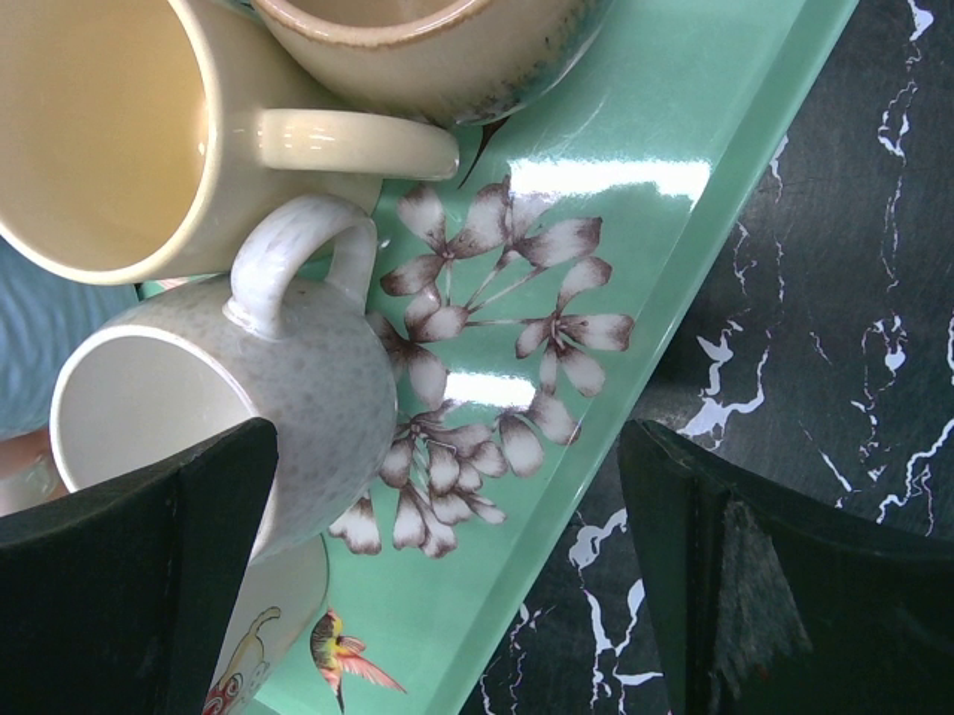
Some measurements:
Starting from the centre of the picture, which direction leads away from the speckled off-white mug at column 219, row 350, right or left?

Right

Looking through the wrist camera, on which side of the gripper would you not find the off-white cup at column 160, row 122: right or left?

Right

Which direction in the picture, right or left, would the speckled off-white mug travel if it were pushed directly away from the gripper?

Left

Would the off-white cup sit on the right once the photo is rotated through 180 degrees?

Yes

